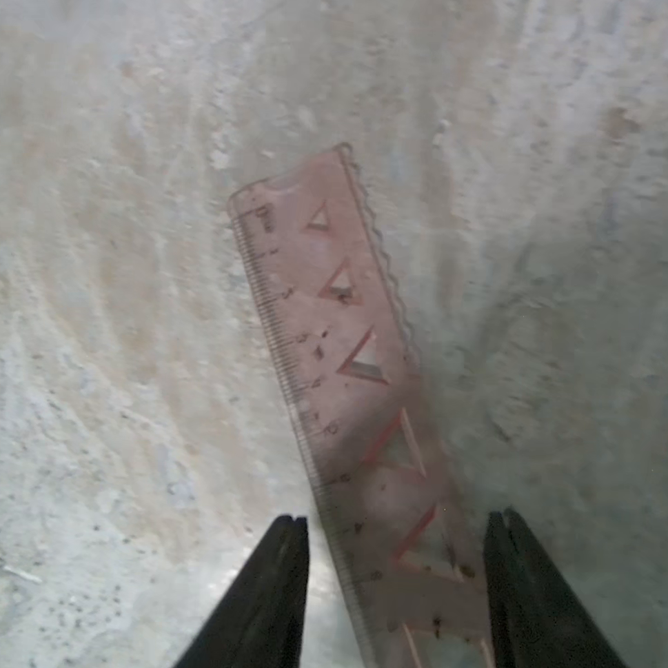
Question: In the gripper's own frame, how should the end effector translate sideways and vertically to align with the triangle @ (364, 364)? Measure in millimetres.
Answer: left: 6 millimetres, up: 23 millimetres

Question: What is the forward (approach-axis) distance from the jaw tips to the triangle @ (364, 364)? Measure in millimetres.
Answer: 24 millimetres

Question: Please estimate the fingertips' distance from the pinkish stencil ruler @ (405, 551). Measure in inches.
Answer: 0.4 inches

